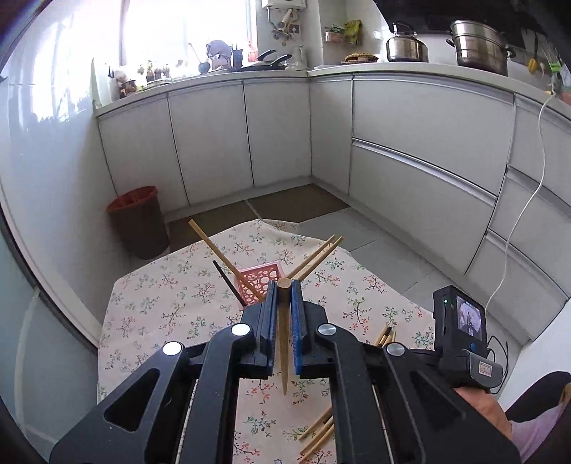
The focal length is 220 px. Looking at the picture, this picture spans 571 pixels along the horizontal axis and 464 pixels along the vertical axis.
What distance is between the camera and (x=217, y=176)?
1.172 metres

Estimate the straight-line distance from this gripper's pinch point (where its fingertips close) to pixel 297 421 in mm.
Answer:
242

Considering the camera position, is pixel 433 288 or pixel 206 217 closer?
pixel 433 288

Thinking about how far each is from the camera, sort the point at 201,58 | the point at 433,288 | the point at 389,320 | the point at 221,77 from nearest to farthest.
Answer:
the point at 389,320 < the point at 433,288 < the point at 221,77 < the point at 201,58

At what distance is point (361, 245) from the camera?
945 mm

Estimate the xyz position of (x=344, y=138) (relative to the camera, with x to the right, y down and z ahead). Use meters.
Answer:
(0.297, -0.482, 1.019)

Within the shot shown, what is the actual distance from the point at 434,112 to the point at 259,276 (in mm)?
747

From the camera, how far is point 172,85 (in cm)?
78.5

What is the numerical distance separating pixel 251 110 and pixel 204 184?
490 millimetres

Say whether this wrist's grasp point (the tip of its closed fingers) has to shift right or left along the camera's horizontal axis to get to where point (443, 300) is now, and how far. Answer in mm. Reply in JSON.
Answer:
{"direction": "right", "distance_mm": 170}

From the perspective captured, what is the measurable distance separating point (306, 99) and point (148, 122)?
88.8 centimetres

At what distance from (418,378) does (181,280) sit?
49.9cm

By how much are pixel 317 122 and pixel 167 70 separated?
3.936 ft

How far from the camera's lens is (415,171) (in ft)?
2.324

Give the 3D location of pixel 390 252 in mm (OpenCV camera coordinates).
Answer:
(454, 85, 884)

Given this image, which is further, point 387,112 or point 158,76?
point 158,76

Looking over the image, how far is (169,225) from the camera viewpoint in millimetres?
1153

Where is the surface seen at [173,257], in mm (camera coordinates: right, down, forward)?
(-290, 63, 512)

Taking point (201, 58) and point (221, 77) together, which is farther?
point (201, 58)

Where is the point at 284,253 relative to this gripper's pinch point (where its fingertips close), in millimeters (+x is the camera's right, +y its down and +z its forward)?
(-3, 15, 397)

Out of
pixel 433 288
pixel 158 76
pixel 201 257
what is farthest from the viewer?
pixel 158 76

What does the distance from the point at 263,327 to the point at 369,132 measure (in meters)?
0.988

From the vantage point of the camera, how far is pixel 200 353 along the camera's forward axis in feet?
0.210

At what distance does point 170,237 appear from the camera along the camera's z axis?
1066 millimetres

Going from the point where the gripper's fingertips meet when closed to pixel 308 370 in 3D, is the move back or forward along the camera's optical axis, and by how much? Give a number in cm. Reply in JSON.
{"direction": "back", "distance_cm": 7.1}

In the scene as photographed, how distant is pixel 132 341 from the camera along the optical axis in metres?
0.317

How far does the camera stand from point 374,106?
0.767 metres
